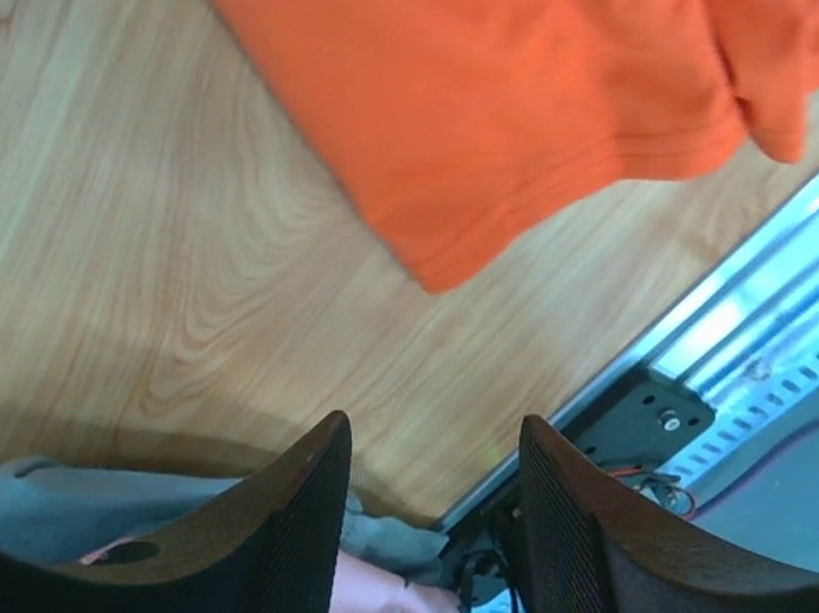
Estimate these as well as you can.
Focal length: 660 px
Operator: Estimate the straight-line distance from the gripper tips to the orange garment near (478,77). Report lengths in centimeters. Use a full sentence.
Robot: The distance separating the orange garment near (478,77) from the fingertips is 11.1 cm.
